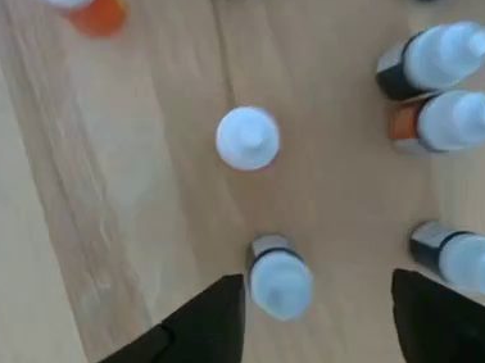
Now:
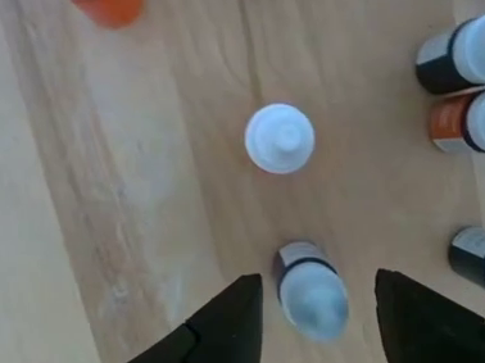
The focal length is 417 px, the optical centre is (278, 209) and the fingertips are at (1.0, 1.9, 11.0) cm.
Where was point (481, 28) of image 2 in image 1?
[427, 41]
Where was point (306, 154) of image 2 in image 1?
[272, 152]
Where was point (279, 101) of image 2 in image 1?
[247, 105]
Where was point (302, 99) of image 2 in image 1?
[271, 103]
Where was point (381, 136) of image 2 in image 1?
[346, 137]
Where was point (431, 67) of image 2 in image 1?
[388, 75]
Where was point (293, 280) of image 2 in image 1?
[261, 268]
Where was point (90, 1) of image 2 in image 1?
[74, 14]
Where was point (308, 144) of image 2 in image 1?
[274, 143]
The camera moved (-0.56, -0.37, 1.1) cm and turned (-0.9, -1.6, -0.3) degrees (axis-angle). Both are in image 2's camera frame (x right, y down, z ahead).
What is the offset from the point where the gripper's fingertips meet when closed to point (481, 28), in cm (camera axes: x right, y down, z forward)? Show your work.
In image 1: (427, 41)
Lens distortion: small
Corrected for the turn = (427, 41) rotated by (0.9, 1.6, 0.3) degrees = (442, 32)
Parallax in x = 442 − 481 = -39 px
Pixels from centre = 442 − 278 = 164 px
Depth = (focal length × move right − pixels from centre × move ahead) ÷ parallax = (417 × (-0.56) − 164 × 1.1) ÷ (-39) = (-233.52 − 180.4) ÷ (-39) = -413.92 ÷ (-39) = 10.6 cm
Right of the camera = (x − centre x) × depth ÷ focal length = (481 − 278) × 10.6 ÷ 417 = 5.2 cm
Down from the camera = (y − centre y) × depth ÷ focal length = (28 − 209) × 10.6 ÷ 417 = -4.6 cm
Offset = (right, down, depth) − fingertips = (5.2, -4.6, 10.6) − (1.0, 1.9, 11.0) = (4.2, -6.5, -0.4) cm
Between the fingers? no
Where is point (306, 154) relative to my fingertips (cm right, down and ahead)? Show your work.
In image 1: (272, 152)
Lens distortion: small
Corrected for the turn = (272, 152) rotated by (0.9, 1.6, 0.3) degrees = (284, 145)
Parallax in x = 284 − 306 = -22 px
Pixels from centre = 284 − 278 = 6 px
Depth = (focal length × move right − pixels from centre × move ahead) ÷ parallax = (417 × (-0.56) − 6 × 1.1) ÷ (-22) = (-233.52 − 6.6) ÷ (-22) = -240.12 ÷ (-22) = 10.9 cm
Right of the camera = (x − centre x) × depth ÷ focal length = (306 − 278) × 10.9 ÷ 417 = 0.7 cm
Down from the camera = (y − centre y) × depth ÷ focal length = (154 − 209) × 10.9 ÷ 417 = -1.4 cm
Offset = (right, down, depth) − fingertips = (0.7, -1.4, 10.9) − (1.0, 1.9, 11.0) = (-0.3, -3.3, -0.1) cm
Between the fingers? no
